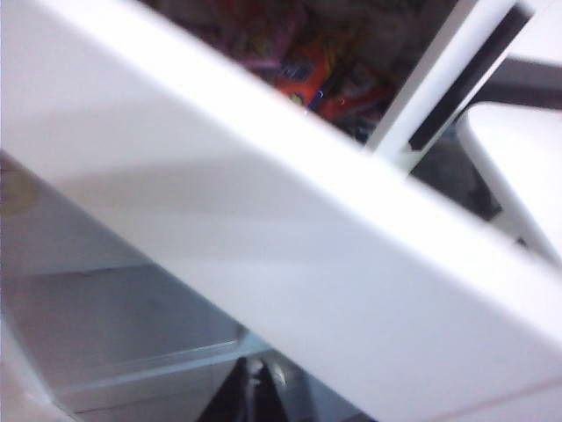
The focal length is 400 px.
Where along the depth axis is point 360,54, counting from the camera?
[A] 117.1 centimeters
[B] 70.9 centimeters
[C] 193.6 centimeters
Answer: B
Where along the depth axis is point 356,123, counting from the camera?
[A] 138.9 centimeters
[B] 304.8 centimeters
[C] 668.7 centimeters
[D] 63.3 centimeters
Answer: D
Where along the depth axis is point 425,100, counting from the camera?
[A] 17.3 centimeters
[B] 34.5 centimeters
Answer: B
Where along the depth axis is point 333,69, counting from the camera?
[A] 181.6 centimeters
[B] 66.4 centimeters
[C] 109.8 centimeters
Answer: B
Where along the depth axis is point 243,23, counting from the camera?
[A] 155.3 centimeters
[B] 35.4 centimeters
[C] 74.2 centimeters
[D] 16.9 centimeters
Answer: C
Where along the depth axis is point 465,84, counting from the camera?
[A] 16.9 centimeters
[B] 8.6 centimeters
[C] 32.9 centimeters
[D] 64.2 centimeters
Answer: C
